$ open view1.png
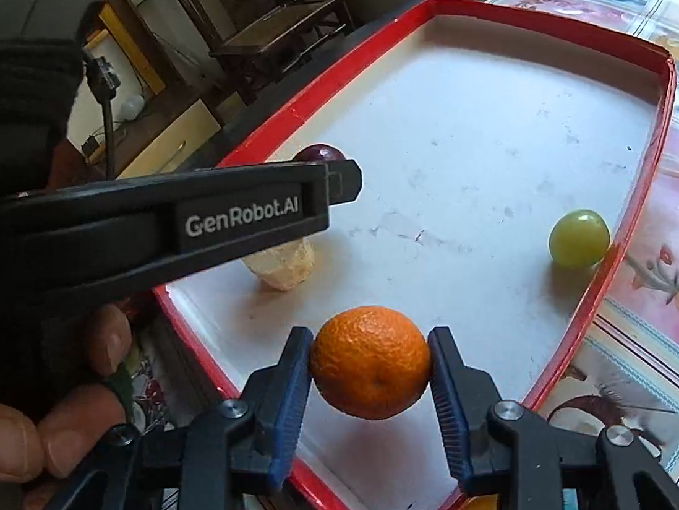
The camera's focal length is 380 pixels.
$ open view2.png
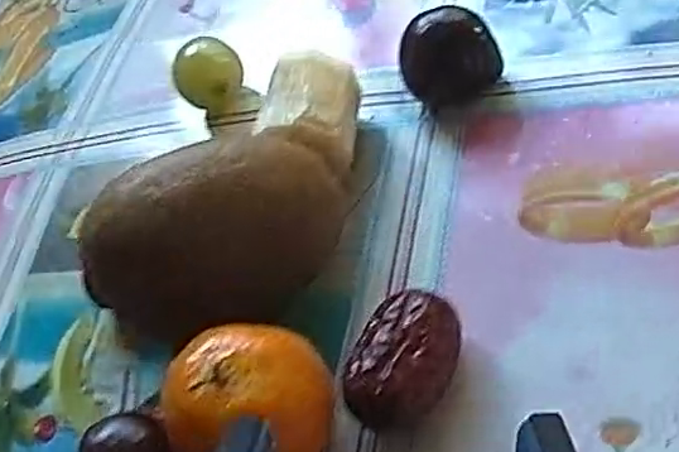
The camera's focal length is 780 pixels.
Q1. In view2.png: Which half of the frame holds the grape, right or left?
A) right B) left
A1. B

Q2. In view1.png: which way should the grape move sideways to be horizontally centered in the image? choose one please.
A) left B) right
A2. A

